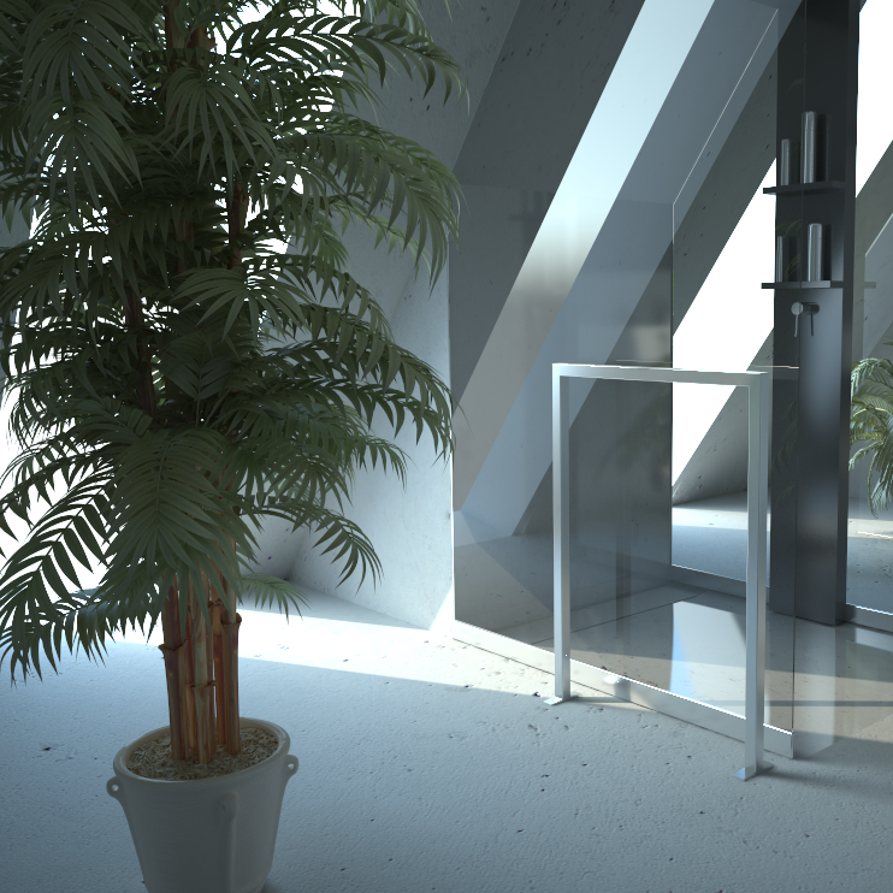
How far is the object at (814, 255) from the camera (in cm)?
326.4
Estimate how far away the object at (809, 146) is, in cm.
324.5
